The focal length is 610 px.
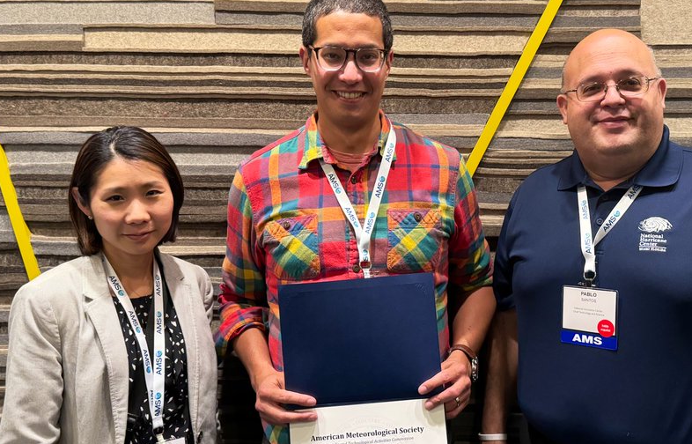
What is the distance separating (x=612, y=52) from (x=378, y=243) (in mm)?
702

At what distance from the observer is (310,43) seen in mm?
1495

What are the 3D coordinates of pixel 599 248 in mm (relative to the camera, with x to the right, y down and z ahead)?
(590, 63, 1393)

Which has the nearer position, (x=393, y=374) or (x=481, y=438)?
(x=393, y=374)

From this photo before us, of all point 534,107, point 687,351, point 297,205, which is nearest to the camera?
point 687,351

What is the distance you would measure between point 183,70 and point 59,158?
496mm

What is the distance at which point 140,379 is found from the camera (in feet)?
4.85

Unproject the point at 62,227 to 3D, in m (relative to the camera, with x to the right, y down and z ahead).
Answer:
(-0.93, 0.02, 2.09)

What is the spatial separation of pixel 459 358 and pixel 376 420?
275 mm

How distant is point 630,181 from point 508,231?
333mm

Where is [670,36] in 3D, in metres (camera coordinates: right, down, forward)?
(1.04, -0.59, 1.96)

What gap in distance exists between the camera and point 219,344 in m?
1.65

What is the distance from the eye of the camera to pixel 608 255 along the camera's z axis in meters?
1.37

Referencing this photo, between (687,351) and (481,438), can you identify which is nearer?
(687,351)

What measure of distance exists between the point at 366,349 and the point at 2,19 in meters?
1.64

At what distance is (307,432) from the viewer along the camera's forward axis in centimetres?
138

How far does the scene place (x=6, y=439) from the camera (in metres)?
1.38

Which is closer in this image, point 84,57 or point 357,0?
point 357,0

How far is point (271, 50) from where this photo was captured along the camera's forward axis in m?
2.03

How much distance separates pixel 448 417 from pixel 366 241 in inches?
19.0

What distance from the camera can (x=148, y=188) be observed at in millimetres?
1492

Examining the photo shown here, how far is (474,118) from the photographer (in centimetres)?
201

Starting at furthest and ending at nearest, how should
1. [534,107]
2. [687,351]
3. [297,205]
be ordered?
[534,107]
[297,205]
[687,351]
